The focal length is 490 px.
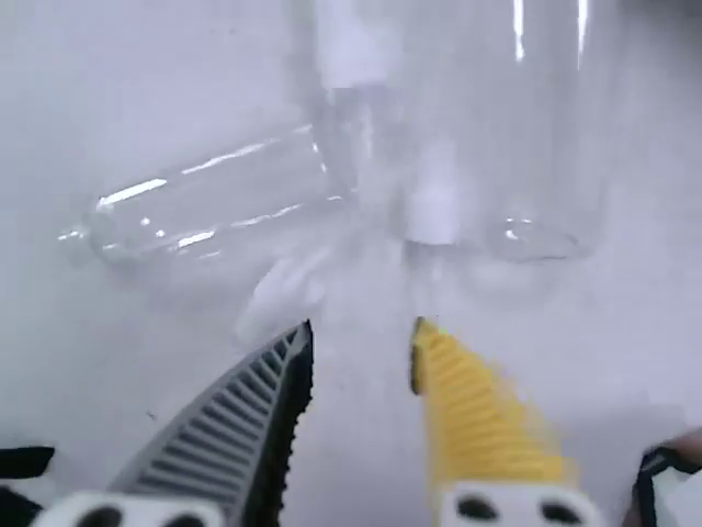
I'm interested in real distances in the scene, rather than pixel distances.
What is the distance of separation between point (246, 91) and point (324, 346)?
10.6cm

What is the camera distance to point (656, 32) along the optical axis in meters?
0.162

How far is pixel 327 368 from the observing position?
21.3cm

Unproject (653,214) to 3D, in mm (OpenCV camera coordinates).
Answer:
(109, -18, 180)

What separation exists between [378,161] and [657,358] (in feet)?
0.437

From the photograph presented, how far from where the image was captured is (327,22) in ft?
0.559

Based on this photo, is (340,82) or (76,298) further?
(76,298)

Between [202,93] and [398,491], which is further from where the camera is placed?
[398,491]

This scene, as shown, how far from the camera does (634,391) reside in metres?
0.201

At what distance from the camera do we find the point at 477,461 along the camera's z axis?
91mm

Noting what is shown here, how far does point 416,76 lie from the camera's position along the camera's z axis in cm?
17.3

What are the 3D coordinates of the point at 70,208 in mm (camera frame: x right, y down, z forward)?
(-115, -23, 203)

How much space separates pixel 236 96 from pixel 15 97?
0.289 feet

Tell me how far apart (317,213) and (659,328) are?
140 mm

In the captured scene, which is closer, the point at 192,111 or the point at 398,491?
the point at 192,111

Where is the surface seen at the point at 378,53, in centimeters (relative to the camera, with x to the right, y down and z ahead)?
(0.9, -7.3, 17.2)

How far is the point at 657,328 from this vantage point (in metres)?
0.192

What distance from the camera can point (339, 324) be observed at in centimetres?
20.6

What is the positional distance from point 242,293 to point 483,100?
0.120 metres

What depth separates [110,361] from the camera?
0.224 meters

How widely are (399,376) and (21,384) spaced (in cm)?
17.9
